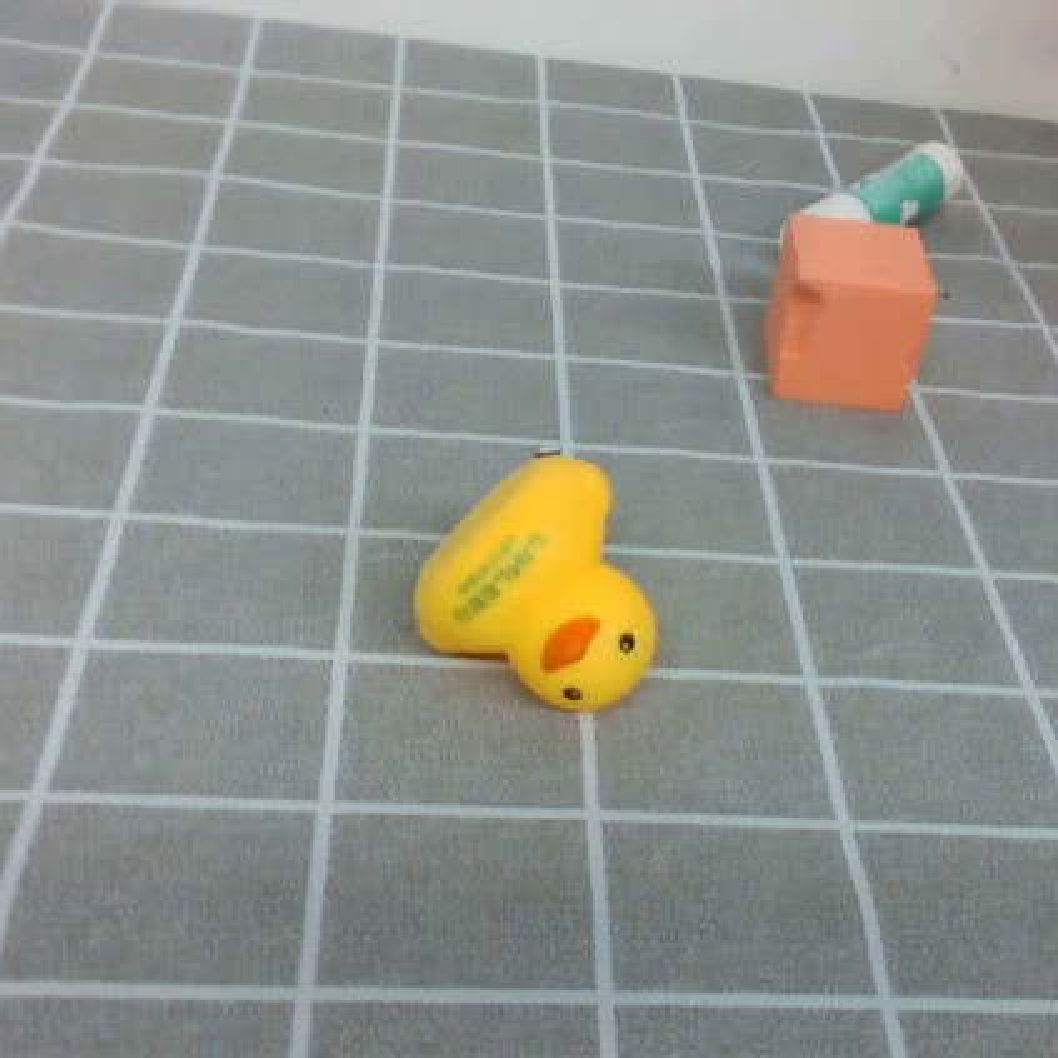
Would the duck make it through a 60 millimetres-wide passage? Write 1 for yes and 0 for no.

1

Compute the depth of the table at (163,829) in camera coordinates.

257 millimetres

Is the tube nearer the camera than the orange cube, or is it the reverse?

the orange cube

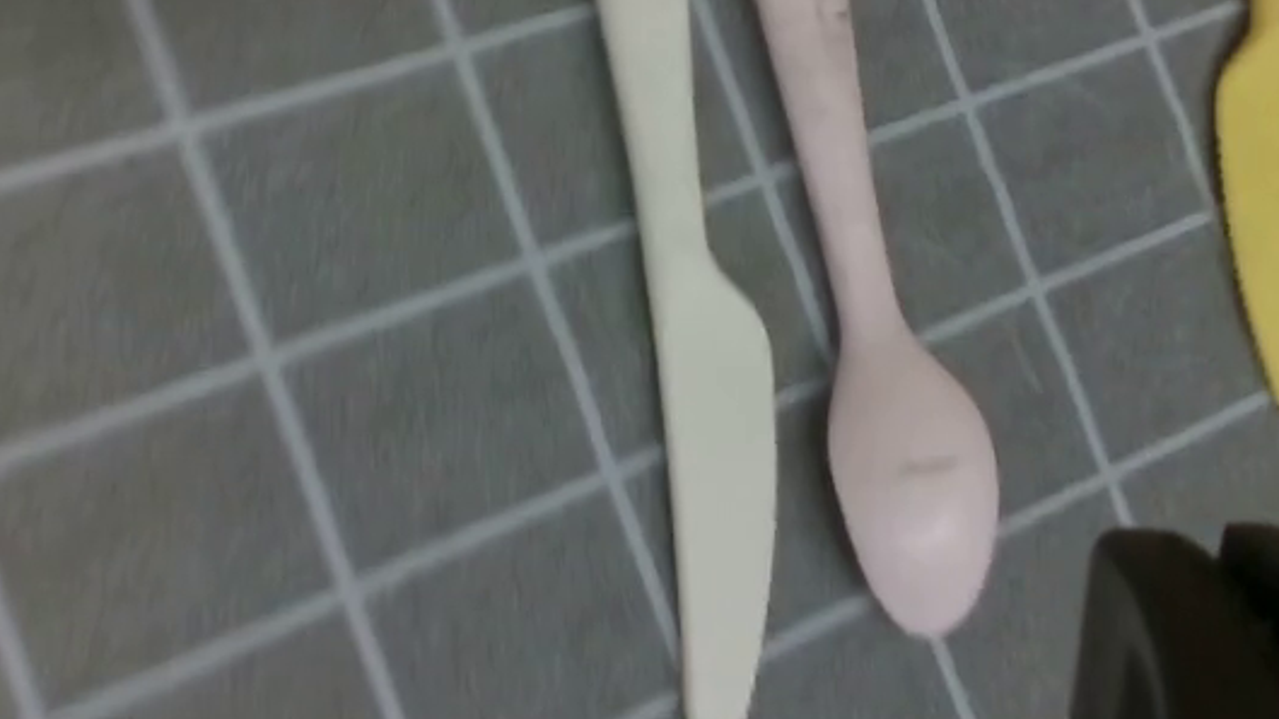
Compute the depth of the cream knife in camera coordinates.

262 millimetres

